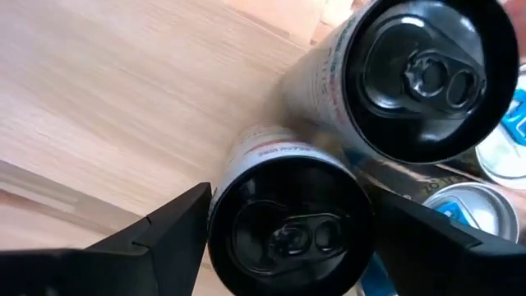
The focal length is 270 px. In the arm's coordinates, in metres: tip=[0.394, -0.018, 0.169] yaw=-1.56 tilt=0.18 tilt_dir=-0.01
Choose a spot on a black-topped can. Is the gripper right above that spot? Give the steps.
Black-topped can: at (283, 234)
Spot straight below the gripper: (293, 193)
Error right in the image ≈ -0.006 m
Error up in the image ≈ -0.006 m
Image right, in the arm's axes = (cos(yaw), sin(yaw)) = (cos(-1.56), sin(-1.56)) = (0.011, -1.000)
Image up, in the arm's axes = (-sin(yaw), cos(yaw)) = (1.000, 0.011)
Move = error right × image right + error up × image up = -0.006 × (0.011, -1.000) + (-0.006) × (1.000, 0.011) = (-0.006, 0.006) m
Goal = tip + move = (0.394, -0.018) + (-0.006, 0.006) = (0.388, -0.012) m
Length of the move = √((-0.006)² + 0.006²) = 0.008 m
Lined up (within 0.02 m)? 0.008 < 0.02, so yes
